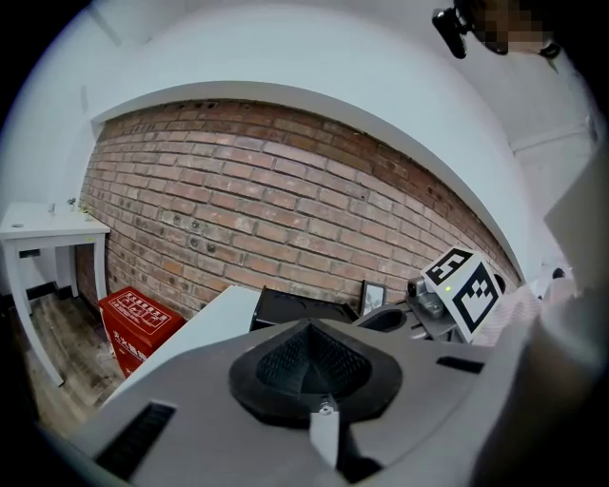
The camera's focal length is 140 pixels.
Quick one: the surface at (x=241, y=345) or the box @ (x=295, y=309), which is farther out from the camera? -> box @ (x=295, y=309)
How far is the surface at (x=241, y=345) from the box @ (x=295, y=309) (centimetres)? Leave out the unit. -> 25.8
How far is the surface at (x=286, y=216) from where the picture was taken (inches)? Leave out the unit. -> 18.8
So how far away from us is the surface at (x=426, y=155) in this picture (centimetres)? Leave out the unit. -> 40.5
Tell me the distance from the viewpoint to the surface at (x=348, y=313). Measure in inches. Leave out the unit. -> 14.0
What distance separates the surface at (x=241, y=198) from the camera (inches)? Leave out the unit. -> 18.1
